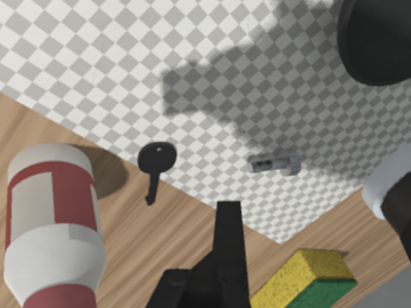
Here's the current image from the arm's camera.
The distance between the lens and the bowl at (404,28) is 23 cm.
The estimated distance from the bottle at (54,239) to point (318,81) is 18 cm.
The sponge at (302,290) is at a depth of 38 cm.
Of the pair the bolt at (283,163) and point (28,238), the one farther out is the bolt at (283,163).
In this image, the depth of the bottle at (54,239) is roughly 17 cm.
The sponge at (302,290) and the key at (156,164) sit about 22 cm from each other.
The range from the camera to the key at (156,164) is 25 cm.
